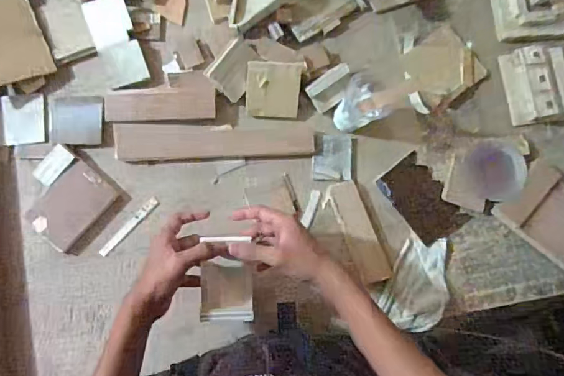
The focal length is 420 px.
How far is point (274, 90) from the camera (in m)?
0.646
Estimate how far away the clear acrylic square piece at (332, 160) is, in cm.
65.6
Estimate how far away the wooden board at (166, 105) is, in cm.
65.2
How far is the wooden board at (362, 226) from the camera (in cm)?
64.5
